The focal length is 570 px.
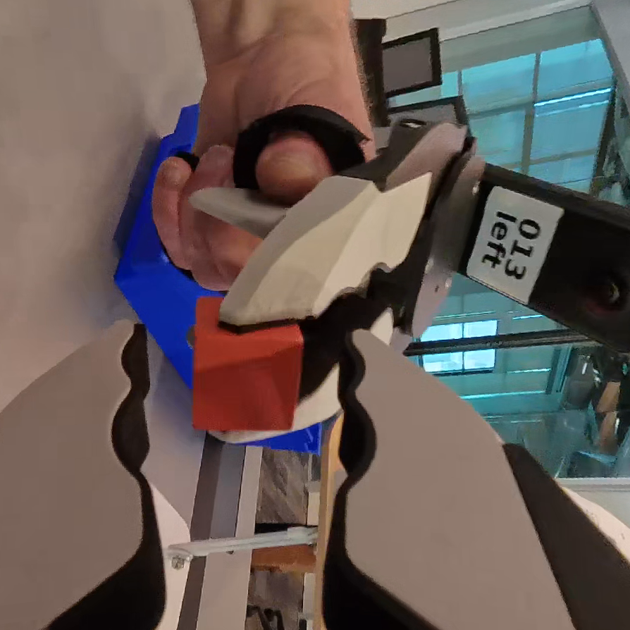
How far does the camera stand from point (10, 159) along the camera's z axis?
0.32m

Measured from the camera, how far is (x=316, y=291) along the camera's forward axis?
5.46 inches

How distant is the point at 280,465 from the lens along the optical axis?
3.73 metres

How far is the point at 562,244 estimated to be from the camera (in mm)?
224

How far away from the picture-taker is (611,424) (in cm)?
521.8

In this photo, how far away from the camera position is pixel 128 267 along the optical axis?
409mm

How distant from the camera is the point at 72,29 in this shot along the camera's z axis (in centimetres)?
40.5

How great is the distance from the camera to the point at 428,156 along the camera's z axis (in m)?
0.18
